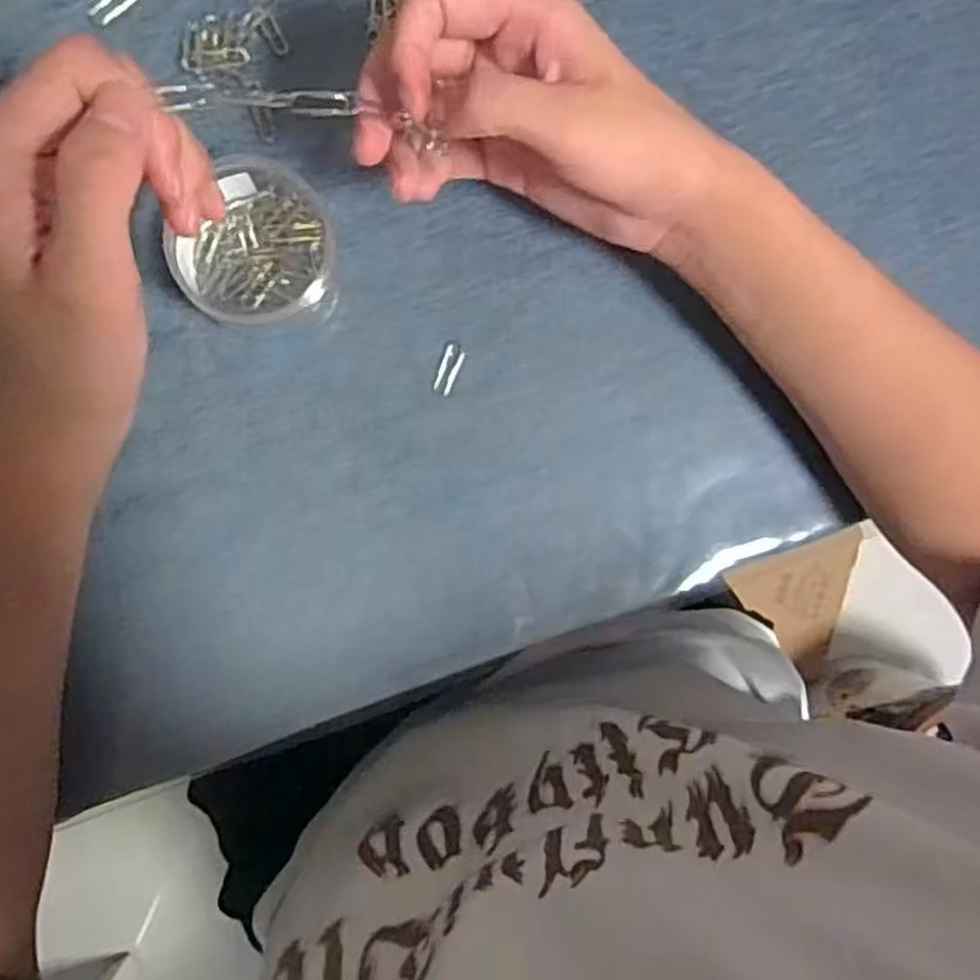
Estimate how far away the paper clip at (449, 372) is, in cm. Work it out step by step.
Edge pixels: (457, 342), (440, 396)
Real size ≈ 2.7 cm
Size in the image = sqrt((457 - 440)^2 + (396 - 342)^2) = 57 px
Focal length ≈ 820 px
Depth = focal length * real size / size in the image = 820 * 2.7 / 57 = 38.8 cm
